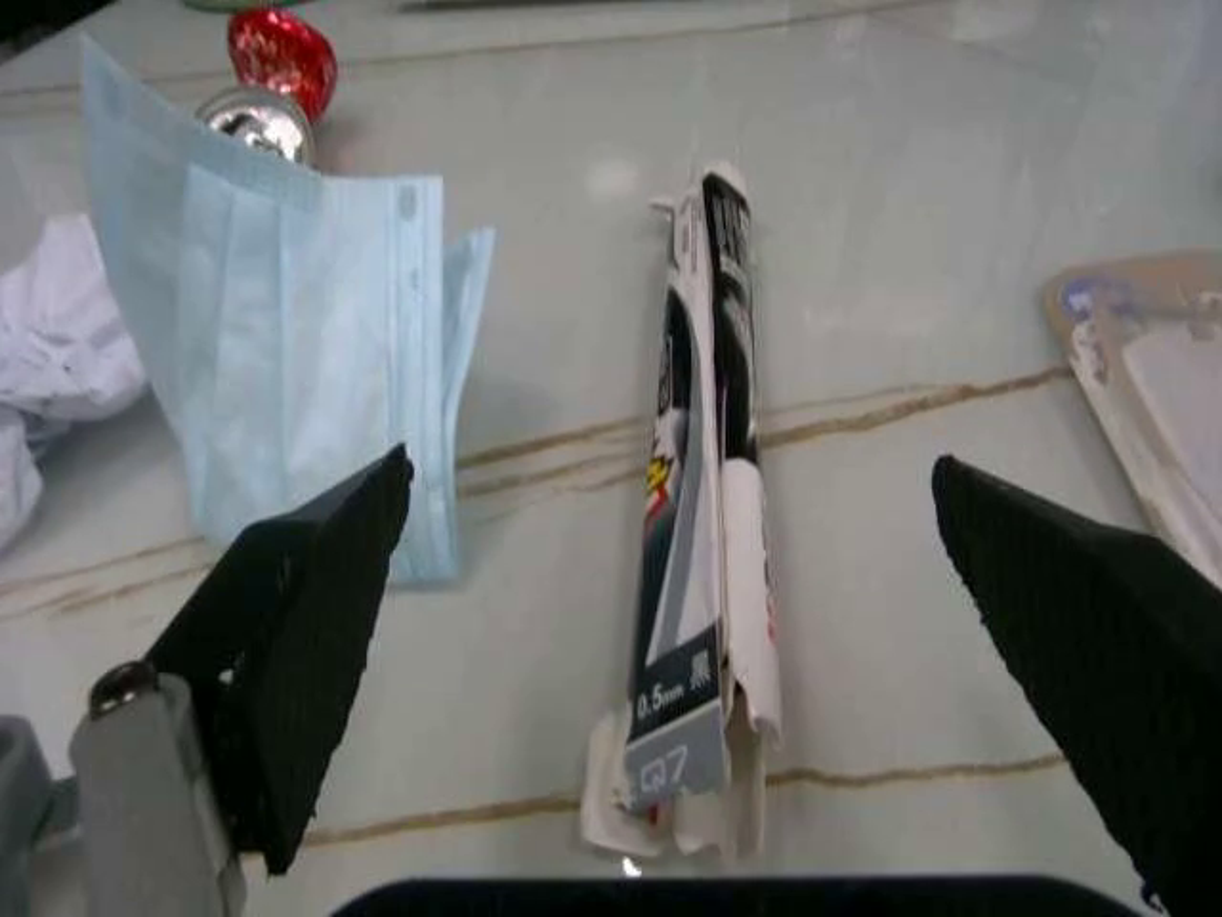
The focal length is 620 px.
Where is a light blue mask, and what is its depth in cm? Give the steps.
Position in the image: (270, 323)
Endpoints: (115, 297), (474, 337)
Size in pixels = √((474 − 115)² + (337 − 297)²) = 361 px
True size ≈ 10.1 cm
Depth = focal length × true size ÷ size in pixels = 620 × 10.1 ÷ 361 = 17.3 cm
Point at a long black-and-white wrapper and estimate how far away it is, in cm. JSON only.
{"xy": [707, 476], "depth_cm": 14.6}
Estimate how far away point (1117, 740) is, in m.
0.079
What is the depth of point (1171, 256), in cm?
21.7
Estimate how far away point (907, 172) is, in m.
0.277
